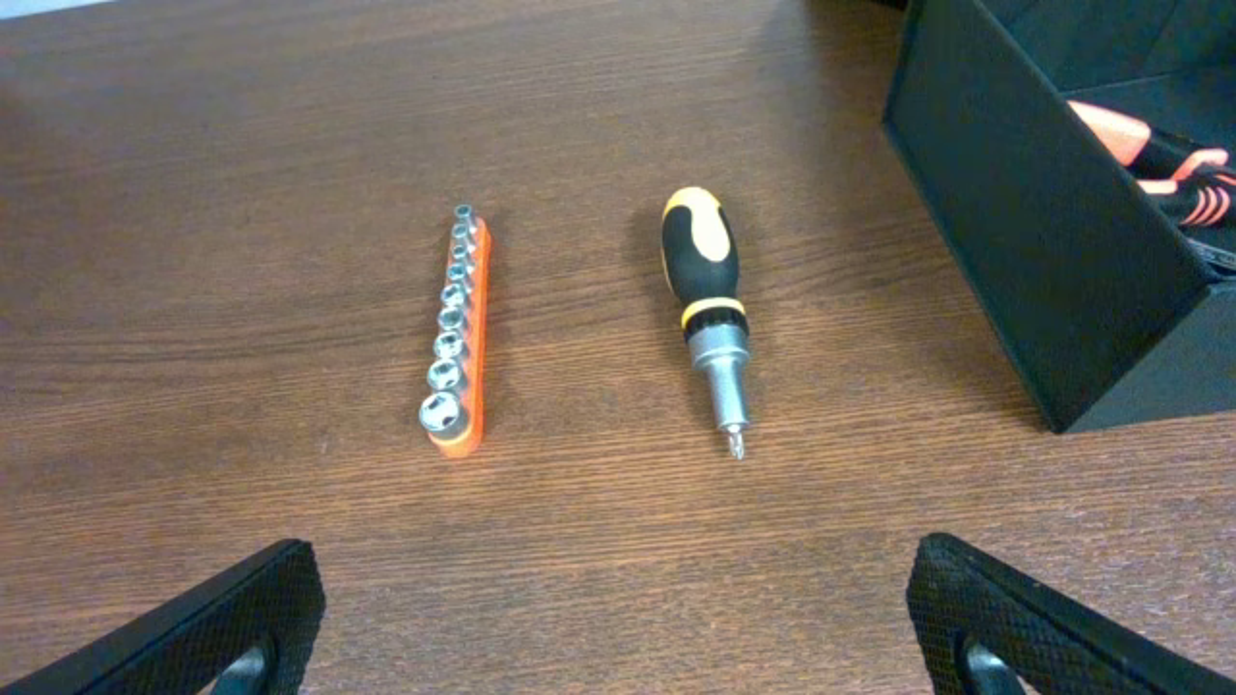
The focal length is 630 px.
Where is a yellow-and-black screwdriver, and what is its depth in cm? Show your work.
Position in the image: (698, 238)
Edge pixels: (684, 330), (744, 315)
Apparent span = √((744 − 684)² + (330 − 315)²) = 62 px
Real span ≈ 2.3 cm
Depth = focal length × real span ÷ apparent span = 630 × 2.3 ÷ 62 = 23.4 cm
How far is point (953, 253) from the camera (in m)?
0.265
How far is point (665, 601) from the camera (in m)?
0.201
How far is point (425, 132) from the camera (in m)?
0.363
